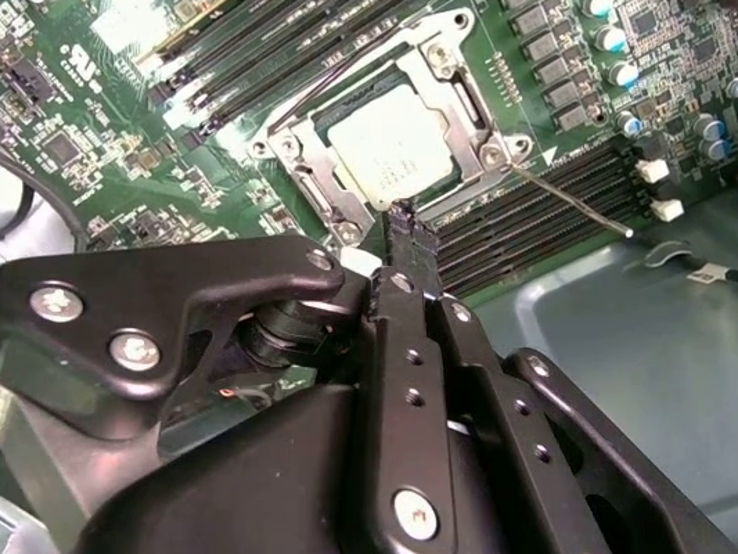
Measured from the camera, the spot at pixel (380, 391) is 0.083m away.
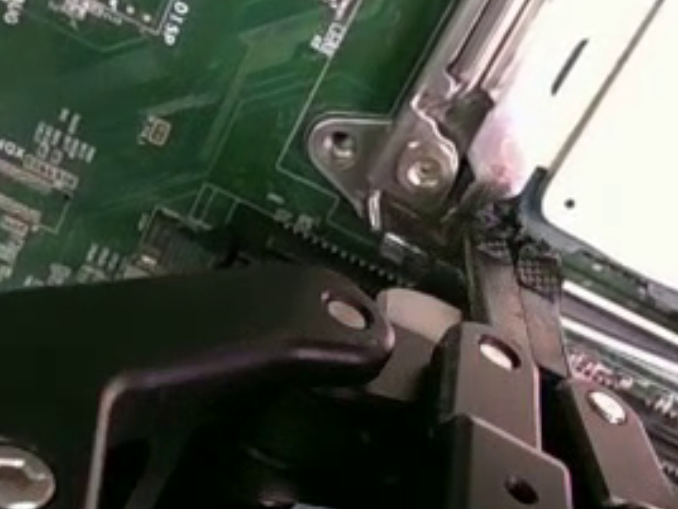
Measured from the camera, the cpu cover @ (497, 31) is 0.140m away.
